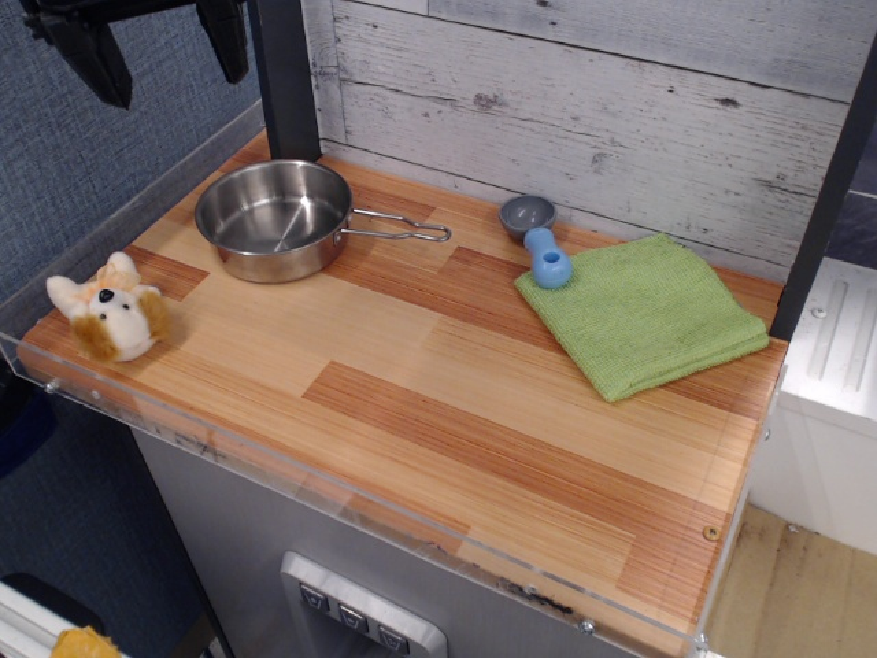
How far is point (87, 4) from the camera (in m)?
0.35
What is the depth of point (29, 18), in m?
0.35
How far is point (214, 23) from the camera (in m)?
0.36
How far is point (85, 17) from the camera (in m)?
0.35
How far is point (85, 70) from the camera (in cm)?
36.5
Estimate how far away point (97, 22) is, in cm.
35.8
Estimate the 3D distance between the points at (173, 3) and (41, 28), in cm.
5.7
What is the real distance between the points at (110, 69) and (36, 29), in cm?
3.2
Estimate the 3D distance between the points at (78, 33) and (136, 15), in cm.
2.5
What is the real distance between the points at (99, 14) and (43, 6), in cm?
2.2
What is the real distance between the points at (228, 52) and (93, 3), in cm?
5.7
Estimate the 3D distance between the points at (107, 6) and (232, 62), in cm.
5.5
